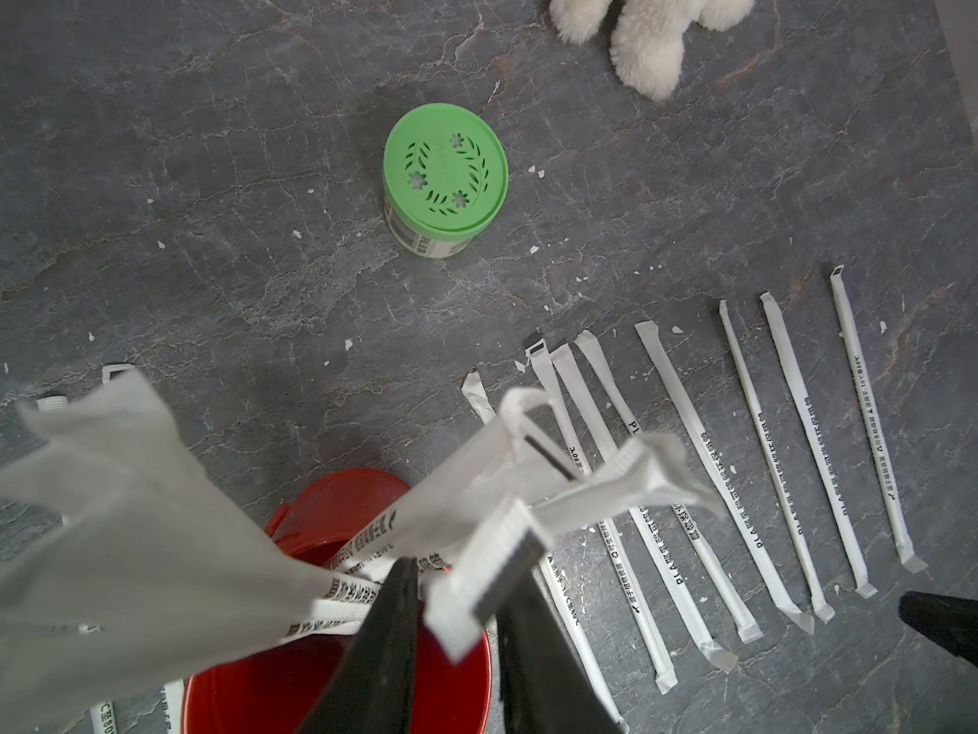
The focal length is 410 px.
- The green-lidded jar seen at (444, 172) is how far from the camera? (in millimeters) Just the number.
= 220
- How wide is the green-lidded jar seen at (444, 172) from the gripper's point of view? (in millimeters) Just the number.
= 67
